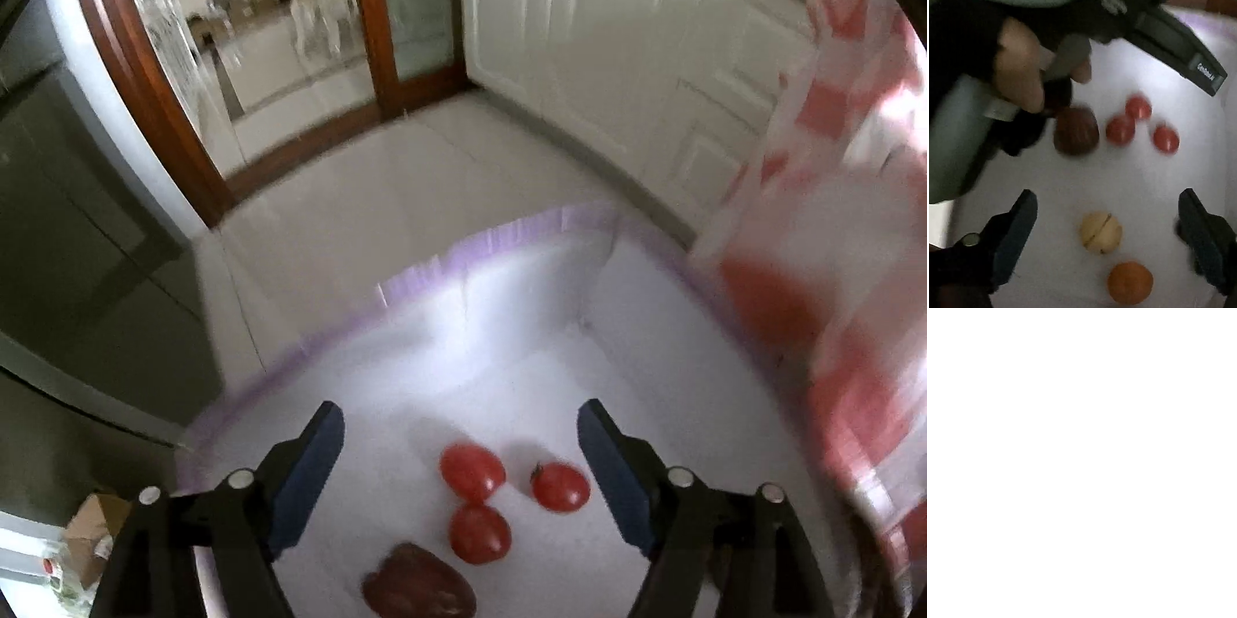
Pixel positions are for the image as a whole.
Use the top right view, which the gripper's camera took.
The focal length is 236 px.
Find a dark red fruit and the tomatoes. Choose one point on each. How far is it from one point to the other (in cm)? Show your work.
Dark red fruit: at (1076, 132), depth ≈ 26.6 cm
Tomatoes: at (1120, 129), depth ≈ 28.8 cm
Offset across the image ≈ 5.1 cm
Depth offset = 28.8 − 26.6 = 2.2 cm
Distance = √(offset across the image² + depth offset²) = √(5.1² + 2.2²) = 5.6 cm
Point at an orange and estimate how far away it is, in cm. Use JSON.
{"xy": [1129, 283], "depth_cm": 19.6}
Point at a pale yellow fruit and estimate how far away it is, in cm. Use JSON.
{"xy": [1101, 233], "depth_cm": 22.0}
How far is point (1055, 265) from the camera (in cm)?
23.6
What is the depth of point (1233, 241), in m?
0.07
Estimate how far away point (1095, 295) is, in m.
0.21
